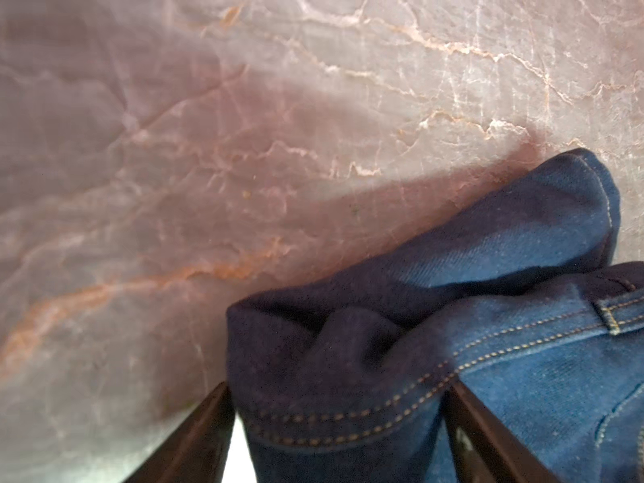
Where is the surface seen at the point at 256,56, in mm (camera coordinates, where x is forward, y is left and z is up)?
(107, 25, 68)

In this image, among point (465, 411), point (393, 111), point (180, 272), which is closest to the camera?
point (465, 411)

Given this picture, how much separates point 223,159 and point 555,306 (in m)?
0.14

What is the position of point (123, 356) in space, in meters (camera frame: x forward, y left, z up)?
(0.095, 0.065, -0.035)

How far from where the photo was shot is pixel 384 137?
0.13 meters

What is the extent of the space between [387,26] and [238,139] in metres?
0.09

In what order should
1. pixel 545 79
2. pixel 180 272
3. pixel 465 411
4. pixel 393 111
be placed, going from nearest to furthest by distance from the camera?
pixel 465 411, pixel 180 272, pixel 393 111, pixel 545 79

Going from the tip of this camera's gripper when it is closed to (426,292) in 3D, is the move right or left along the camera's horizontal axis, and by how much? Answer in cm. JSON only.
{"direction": "right", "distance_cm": 3.7}

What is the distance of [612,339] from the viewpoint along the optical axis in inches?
4.10

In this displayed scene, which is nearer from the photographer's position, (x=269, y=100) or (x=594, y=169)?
(x=269, y=100)

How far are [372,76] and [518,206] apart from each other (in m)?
0.09

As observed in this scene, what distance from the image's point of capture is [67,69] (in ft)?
0.29

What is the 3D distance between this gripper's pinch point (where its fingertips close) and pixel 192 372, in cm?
5.3

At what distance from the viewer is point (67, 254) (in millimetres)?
89

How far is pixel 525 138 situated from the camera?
16.4 centimetres

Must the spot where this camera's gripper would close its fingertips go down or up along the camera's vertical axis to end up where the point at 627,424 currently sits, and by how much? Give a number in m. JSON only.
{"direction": "down", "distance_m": 0.034}

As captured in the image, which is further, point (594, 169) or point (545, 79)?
point (545, 79)

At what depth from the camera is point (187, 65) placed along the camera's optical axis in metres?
0.10

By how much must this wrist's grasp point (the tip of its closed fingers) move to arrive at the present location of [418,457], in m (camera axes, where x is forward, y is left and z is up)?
(-0.017, -0.022, -0.008)

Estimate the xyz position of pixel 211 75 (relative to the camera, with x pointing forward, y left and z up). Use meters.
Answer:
(0.102, 0.040, 0.057)

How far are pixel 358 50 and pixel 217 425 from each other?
0.481ft

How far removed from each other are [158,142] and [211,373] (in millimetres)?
79

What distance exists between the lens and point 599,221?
13.1cm

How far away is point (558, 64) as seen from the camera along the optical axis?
17.5 cm

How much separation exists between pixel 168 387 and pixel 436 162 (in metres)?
0.15

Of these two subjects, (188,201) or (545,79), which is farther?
(545,79)

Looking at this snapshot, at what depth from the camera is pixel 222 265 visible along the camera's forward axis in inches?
4.13
